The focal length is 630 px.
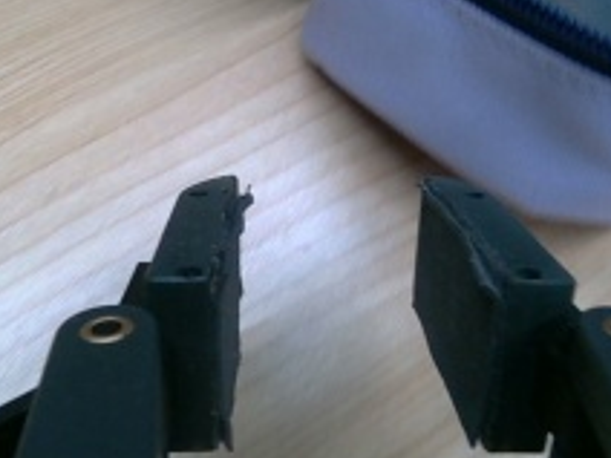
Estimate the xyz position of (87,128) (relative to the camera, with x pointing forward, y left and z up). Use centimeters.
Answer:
(14.2, 5.1, 2.4)

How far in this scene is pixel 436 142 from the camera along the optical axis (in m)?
0.113

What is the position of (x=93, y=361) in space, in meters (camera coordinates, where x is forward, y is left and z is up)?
(0.063, 0.022, -0.014)

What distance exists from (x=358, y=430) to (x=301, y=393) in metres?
0.012

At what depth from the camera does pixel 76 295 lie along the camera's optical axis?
12.4cm

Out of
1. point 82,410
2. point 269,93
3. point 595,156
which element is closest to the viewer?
point 82,410

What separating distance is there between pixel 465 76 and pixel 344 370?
0.196 ft

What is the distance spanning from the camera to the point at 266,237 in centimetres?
13.4

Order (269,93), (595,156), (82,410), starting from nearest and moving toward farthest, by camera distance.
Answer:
(82,410) < (595,156) < (269,93)

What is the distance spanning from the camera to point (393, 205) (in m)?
0.140

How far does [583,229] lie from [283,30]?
88mm

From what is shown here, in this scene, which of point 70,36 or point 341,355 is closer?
point 341,355

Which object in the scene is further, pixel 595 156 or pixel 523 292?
pixel 595 156

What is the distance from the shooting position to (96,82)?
149mm

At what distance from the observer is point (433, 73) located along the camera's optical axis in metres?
0.118

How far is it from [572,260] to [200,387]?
0.311ft

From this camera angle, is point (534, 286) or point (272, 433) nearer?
point (534, 286)

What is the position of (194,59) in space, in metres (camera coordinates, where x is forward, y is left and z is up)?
(0.155, 0.028, 0.043)

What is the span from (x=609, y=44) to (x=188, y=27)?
0.104 meters

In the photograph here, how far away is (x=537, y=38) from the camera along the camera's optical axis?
0.330 ft

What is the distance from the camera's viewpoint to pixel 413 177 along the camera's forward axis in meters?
0.145

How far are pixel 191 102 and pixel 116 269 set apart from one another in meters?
0.046

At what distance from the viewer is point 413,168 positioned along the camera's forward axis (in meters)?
0.146
